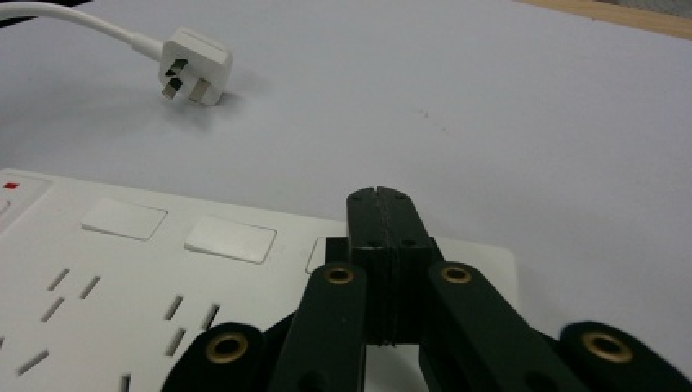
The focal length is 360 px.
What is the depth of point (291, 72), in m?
0.241
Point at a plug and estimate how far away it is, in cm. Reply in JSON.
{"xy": [195, 61], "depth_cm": 19.8}
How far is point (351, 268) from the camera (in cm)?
7.2
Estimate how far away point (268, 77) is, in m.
0.239
